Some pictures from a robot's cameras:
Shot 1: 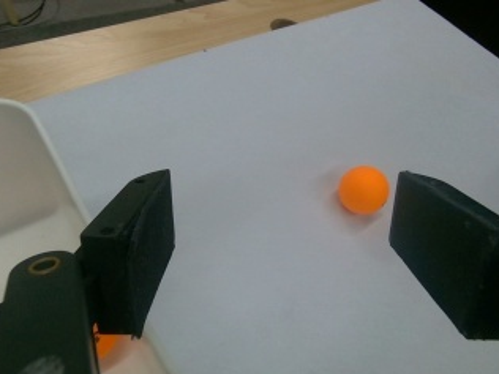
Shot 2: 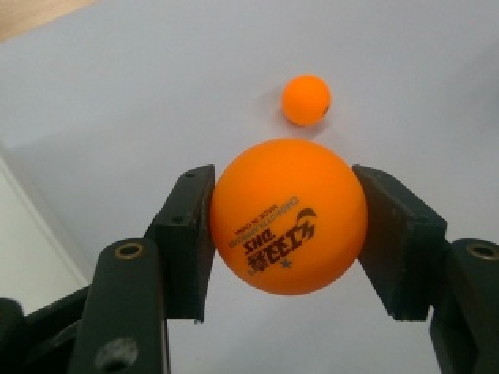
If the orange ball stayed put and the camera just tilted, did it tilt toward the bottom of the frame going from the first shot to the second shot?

yes

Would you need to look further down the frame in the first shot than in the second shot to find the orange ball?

yes

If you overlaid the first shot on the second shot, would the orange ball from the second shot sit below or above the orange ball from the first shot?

above

